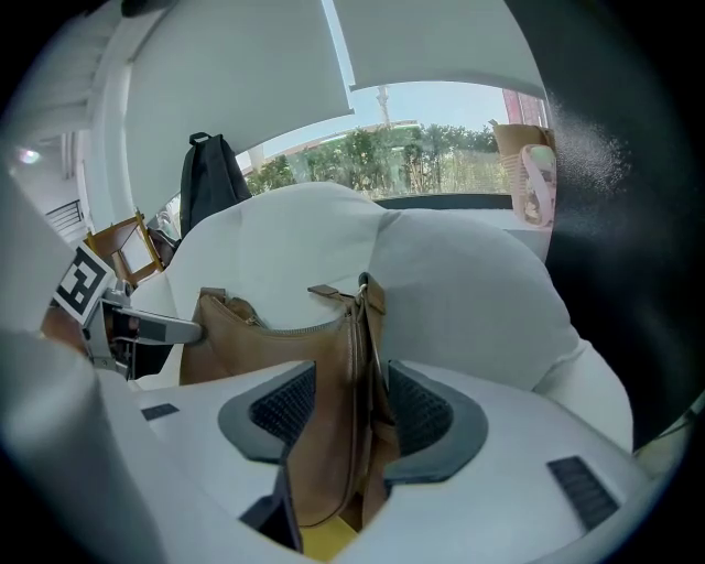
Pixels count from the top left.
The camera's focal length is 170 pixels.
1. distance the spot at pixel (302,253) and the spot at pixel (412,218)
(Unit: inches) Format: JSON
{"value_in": 5.4}
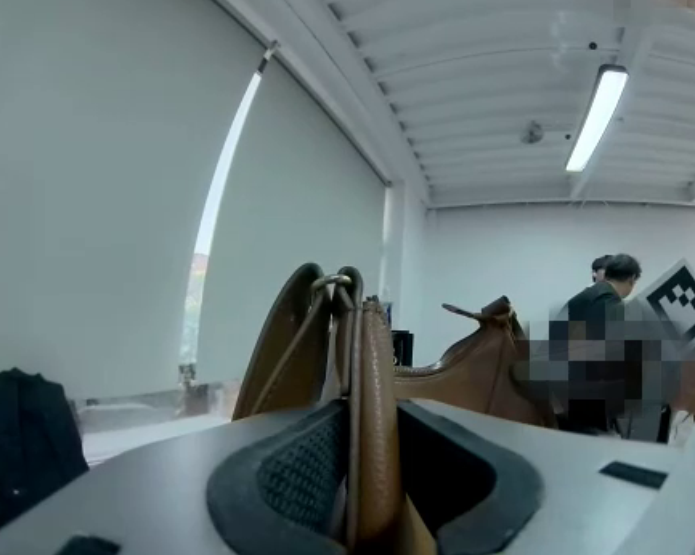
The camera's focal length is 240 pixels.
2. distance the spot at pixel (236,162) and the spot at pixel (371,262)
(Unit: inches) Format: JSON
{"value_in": 58.3}
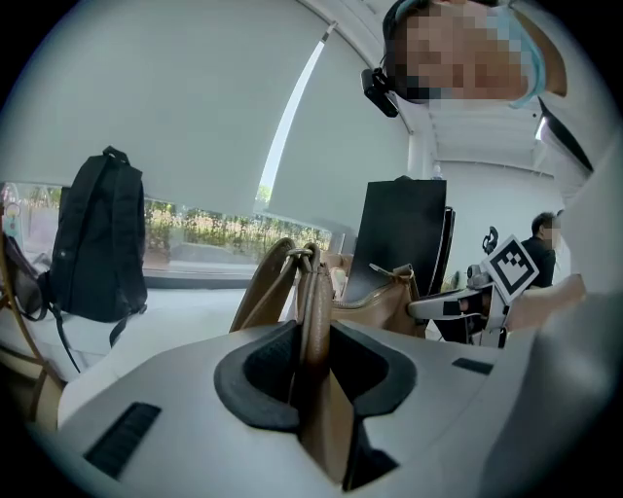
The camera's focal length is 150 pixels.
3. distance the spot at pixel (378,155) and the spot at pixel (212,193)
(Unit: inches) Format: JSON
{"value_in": 52.2}
